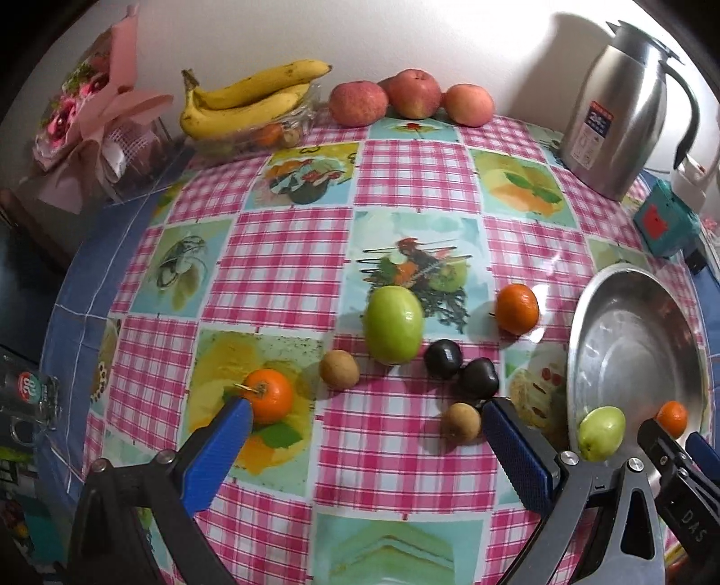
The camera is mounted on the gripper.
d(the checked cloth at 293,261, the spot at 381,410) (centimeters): 14.1
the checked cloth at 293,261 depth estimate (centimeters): 22.7
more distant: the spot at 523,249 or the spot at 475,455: spot at 523,249
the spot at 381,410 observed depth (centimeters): 17.6
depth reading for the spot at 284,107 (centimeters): 25.8
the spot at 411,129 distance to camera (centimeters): 30.0
